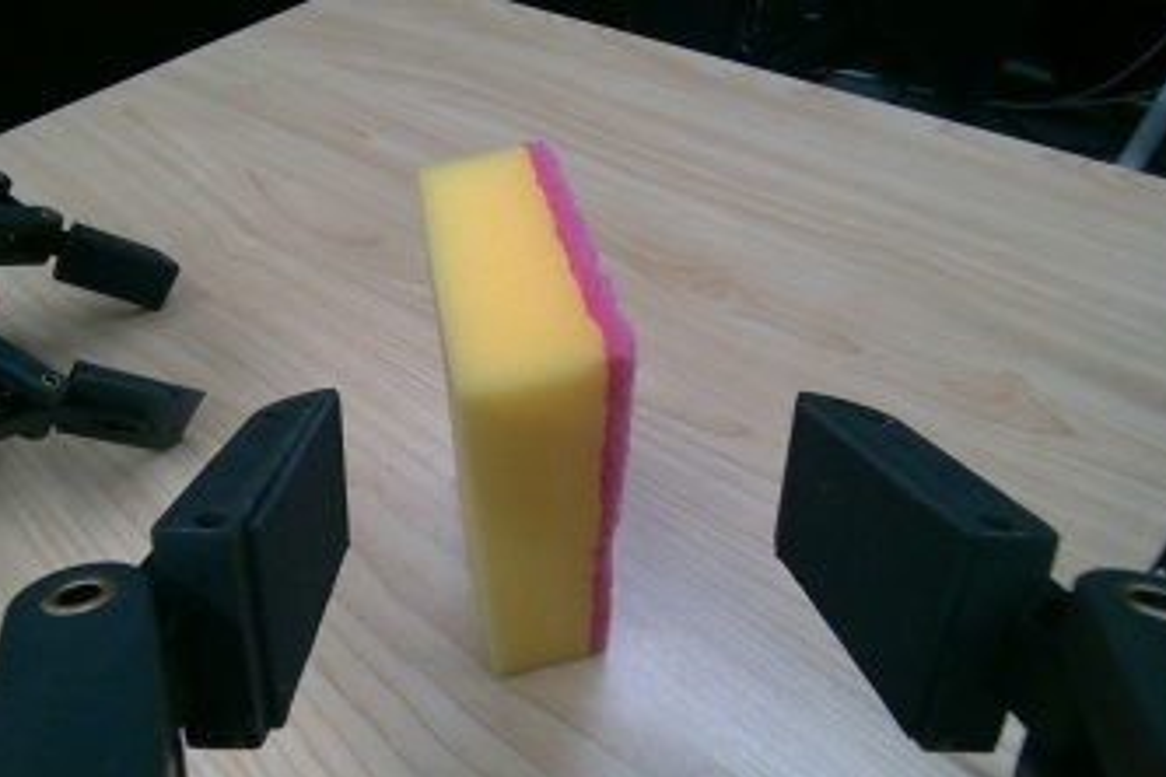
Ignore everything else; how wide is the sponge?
28 mm

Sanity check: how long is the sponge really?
122 mm

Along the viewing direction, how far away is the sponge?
122 mm

